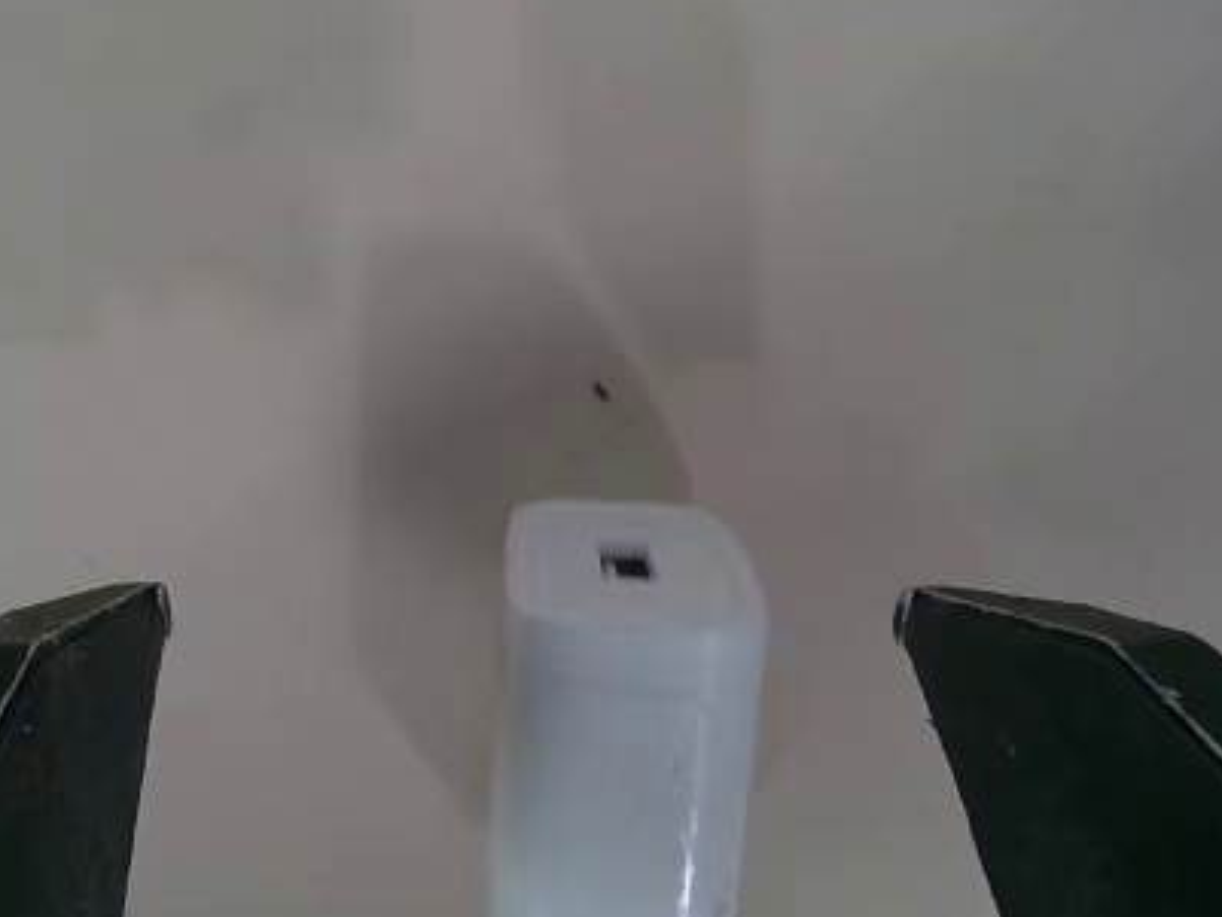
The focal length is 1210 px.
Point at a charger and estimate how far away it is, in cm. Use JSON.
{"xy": [623, 790], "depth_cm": 10.8}
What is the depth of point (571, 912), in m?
0.112
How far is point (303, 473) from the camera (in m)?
0.143
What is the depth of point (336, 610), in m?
0.147
